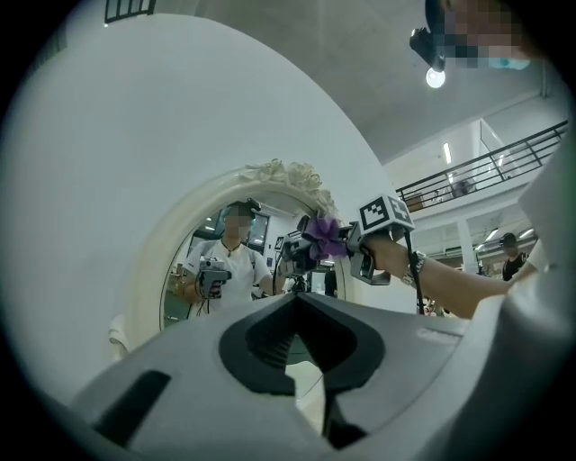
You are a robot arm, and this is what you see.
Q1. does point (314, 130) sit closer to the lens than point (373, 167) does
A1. Yes.

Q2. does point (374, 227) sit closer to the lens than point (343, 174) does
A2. Yes.

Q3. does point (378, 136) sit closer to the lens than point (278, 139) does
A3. No.

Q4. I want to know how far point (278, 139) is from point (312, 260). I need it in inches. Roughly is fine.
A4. Roughly 14 in.

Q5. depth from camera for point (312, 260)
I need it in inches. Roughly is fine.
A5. Roughly 15 in.

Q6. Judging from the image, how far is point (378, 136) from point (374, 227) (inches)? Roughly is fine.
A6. Roughly 201 in.

